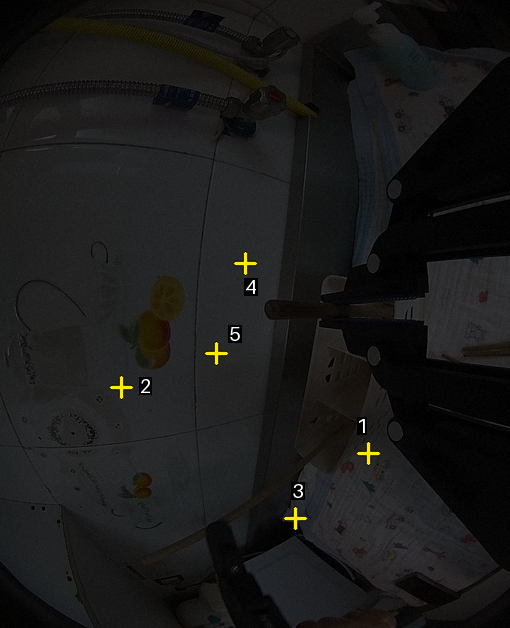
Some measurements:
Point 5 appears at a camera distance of 0.28 m.
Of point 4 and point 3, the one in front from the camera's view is point 4.
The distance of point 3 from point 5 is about 0.48 m.
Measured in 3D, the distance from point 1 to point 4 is 0.34 m.
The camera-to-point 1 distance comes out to 0.31 m.
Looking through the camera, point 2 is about 0.22 m away.
